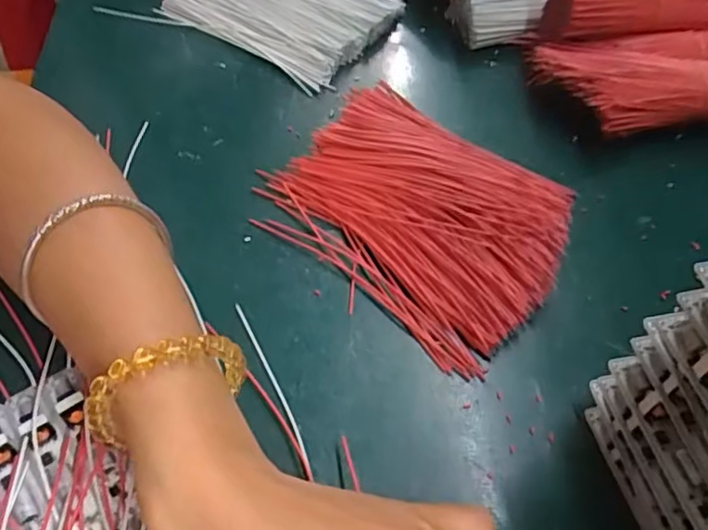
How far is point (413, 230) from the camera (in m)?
0.314
